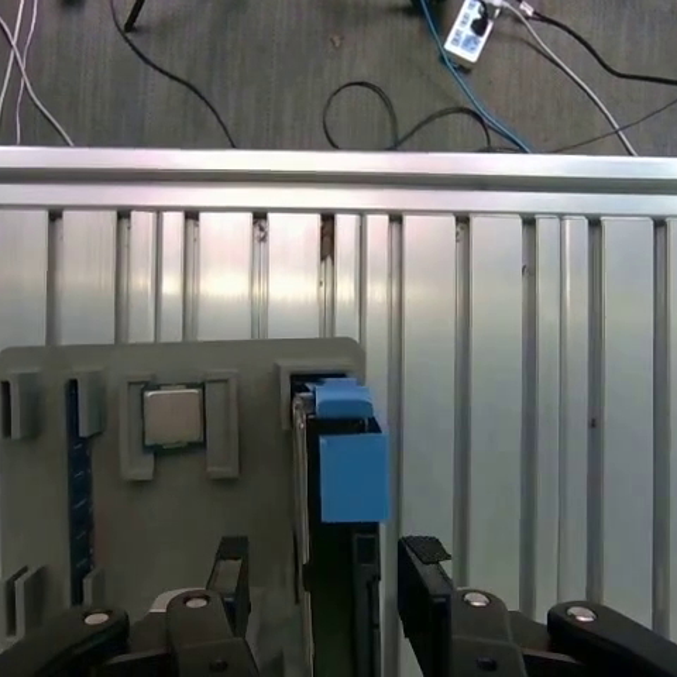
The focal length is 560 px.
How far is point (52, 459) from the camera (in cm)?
31.3
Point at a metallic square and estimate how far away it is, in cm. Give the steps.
Position in the image: (172, 409)
Opposite edges: (144, 417), (202, 415)
Span in pixels = sqrt((202 - 144)^2 + (417 - 415)^2) = 58 px
True span: about 3.1 cm
Depth = focal length * true span / span in pixels = 560 * 3.1 / 58 = 29.9 cm
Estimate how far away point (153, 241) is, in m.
0.328
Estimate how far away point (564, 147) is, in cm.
119.4
